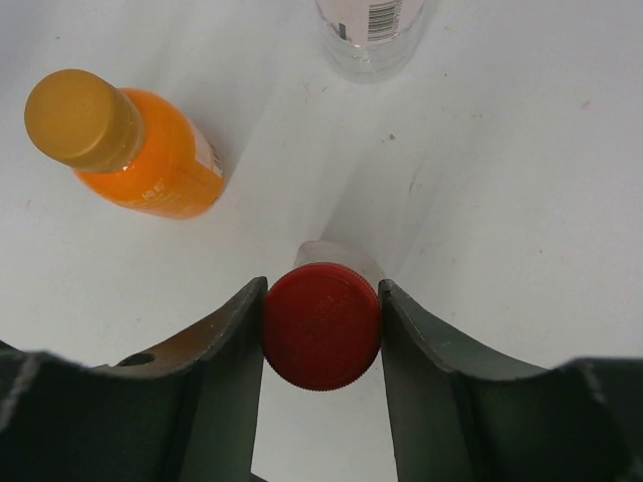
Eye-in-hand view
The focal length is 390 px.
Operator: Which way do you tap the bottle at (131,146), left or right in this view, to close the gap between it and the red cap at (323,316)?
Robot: right
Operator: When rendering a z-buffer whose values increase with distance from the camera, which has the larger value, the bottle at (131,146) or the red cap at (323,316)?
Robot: the bottle
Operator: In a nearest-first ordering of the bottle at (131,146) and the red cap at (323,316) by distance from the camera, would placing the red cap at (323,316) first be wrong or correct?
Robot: correct
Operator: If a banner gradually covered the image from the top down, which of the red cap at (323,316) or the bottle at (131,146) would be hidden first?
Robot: the bottle
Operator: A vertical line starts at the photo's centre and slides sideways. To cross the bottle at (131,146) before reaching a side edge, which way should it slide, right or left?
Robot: left
